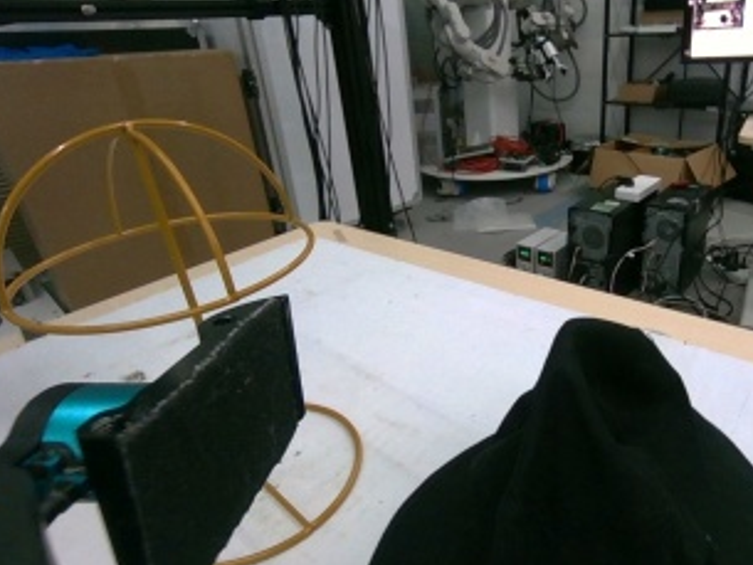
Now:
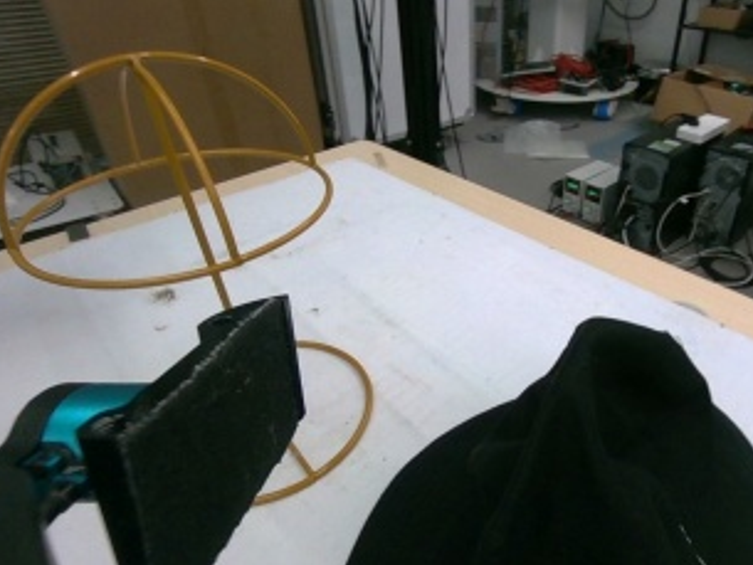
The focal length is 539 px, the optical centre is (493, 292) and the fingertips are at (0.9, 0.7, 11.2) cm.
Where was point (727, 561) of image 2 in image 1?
[727, 537]
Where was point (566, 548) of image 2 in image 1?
[579, 516]
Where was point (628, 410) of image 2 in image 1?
[614, 405]
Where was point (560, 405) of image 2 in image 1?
[555, 385]
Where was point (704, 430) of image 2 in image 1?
[686, 425]
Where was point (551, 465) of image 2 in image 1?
[554, 439]
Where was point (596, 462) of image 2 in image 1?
[595, 427]
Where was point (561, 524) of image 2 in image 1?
[571, 493]
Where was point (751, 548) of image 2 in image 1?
[748, 527]
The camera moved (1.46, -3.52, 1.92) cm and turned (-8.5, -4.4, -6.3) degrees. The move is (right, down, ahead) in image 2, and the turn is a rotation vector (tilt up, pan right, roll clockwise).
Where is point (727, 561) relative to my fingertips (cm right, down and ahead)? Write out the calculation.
Match in image 1: (727, 537)
Lens distortion: small
With the camera's turn undone = (727, 537) rotated by (8.5, 4.4, 6.3) degrees = (739, 478)
Shift in y = 478 - 561 = -83 px
Pixels from centre = 478 - 292 = 186 px
Depth = (focal length × move down - pixels from centre × move ahead) / shift = (539 × (-3.52) - 186 × 1.92) / (-83) = (-1897.28 - 357.12) / (-83) = -2254.4 / (-83) = 27.2 cm
Right of the camera ≈ 11.9 cm
Down from the camera ≈ 13.7 cm
Offset = (right, down, depth) - fingertips = (11.9, 13.7, 27.2) - (0.9, 0.7, 11.2) = (11.0, 13.0, 16.0) cm
Between the fingers? no
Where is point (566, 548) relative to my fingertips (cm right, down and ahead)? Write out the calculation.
Match in image 1: (579, 516)
Lens distortion: small
With the camera's turn undone = (579, 516) rotated by (8.5, 4.4, 6.3) degrees = (597, 439)
Shift in y = 439 - 548 = -109 px
Pixels from centre = 439 - 292 = 147 px
Depth = (focal length × move down - pixels from centre × move ahead) / shift = (539 × (-3.52) - 147 × 1.92) / (-109) = (-1897.28 - 282.24) / (-109) = -2179.52 / (-109) = 20.0 cm
Right of the camera = (x - centre x) × depth / focal length = (566 - 493) × 20.0 / 539 = 2.7 cm
Down from the camera = (y - centre y) × depth / focal length = (548 - 292) × 20.0 / 539 = 9.5 cm
Offset = (right, down, depth) - fingertips = (2.7, 9.5, 20.0) - (0.9, 0.7, 11.2) = (1.8, 8.8, 8.8) cm
Between the fingers? no
